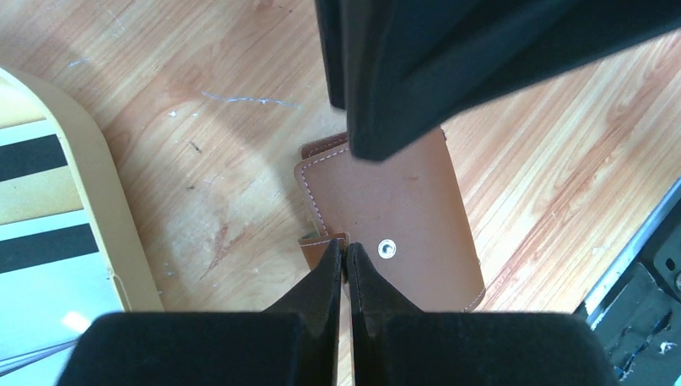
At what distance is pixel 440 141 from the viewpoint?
17.7cm

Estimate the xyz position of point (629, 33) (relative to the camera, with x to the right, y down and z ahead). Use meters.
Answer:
(0.052, -0.029, 0.064)

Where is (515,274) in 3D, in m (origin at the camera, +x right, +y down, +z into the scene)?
(0.108, 0.050, 0.220)

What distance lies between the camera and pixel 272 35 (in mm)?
169

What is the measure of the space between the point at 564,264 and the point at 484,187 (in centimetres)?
8.2

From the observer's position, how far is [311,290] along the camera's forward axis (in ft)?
0.296

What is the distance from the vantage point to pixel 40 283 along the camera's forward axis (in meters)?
0.150

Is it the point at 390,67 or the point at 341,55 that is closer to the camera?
the point at 390,67

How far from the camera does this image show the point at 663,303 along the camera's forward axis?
0.832 feet

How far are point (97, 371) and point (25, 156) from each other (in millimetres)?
156

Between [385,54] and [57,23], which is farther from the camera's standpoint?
[57,23]

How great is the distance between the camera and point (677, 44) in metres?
0.229

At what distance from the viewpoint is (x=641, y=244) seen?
244 mm

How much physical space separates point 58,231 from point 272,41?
0.397 ft

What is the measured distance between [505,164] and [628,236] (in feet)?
0.377

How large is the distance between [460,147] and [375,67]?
0.144 m

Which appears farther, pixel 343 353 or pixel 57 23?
pixel 57 23

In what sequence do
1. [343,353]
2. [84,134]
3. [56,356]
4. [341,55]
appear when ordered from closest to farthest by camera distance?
[343,353] → [341,55] → [84,134] → [56,356]

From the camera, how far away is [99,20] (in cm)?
15.2

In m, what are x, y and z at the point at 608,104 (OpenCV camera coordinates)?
(0.167, -0.055, 0.221)

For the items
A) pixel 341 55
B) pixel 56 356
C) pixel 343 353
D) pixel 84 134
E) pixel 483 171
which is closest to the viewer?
pixel 343 353

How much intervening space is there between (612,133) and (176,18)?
0.254 meters

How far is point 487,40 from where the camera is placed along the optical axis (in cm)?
6.9
